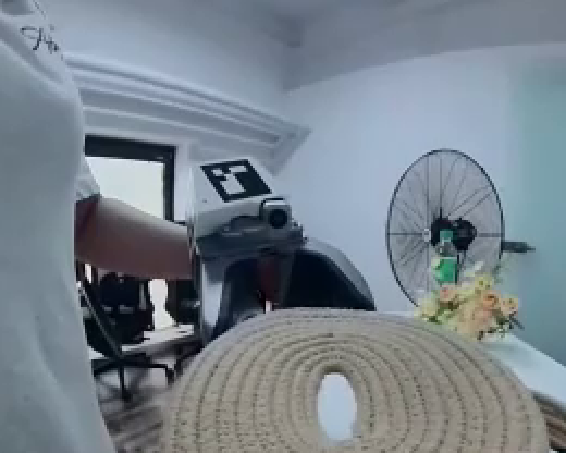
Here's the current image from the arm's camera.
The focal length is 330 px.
- Please compare point (210, 114) and point (303, 86) and say which is nearer to the camera.
- Point (210, 114).
- 5.9 meters — is point (155, 153) closer than that to the camera?
- Yes.
- Depth comparison between point (349, 25) and point (414, 31): which is farther?
- Point (349, 25).
- How far do you reckon point (266, 120) is from point (155, 153)?
- 1.04 meters.
- Tell me the distance between the camera and point (362, 33).
- 2.98 meters.
- Please give distance of point (414, 31) from point (349, 25).
- 0.74 meters.
